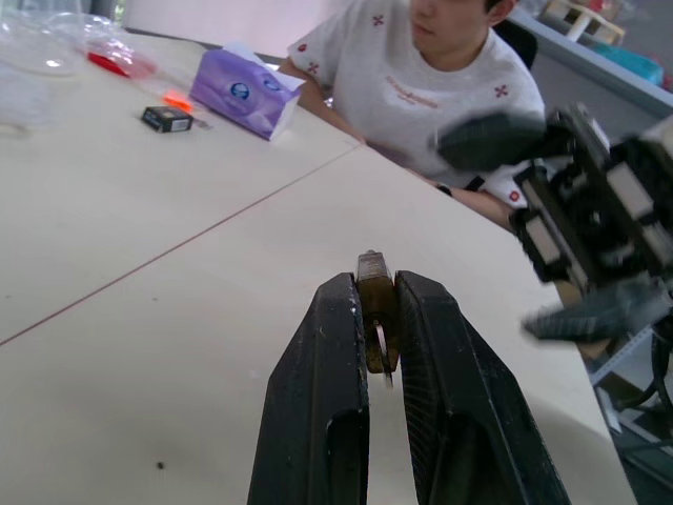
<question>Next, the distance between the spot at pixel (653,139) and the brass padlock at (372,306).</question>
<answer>14.6 centimetres</answer>
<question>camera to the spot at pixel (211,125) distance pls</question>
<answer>Somewhere near 47.2 centimetres.</answer>
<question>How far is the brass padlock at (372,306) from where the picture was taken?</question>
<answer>Around 9.4 centimetres.</answer>
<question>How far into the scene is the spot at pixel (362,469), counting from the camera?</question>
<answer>The spot at pixel (362,469) sits about 6.2 centimetres away.</answer>
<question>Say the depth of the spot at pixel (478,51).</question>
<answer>That's 77.8 centimetres.</answer>
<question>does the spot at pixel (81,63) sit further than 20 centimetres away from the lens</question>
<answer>yes</answer>
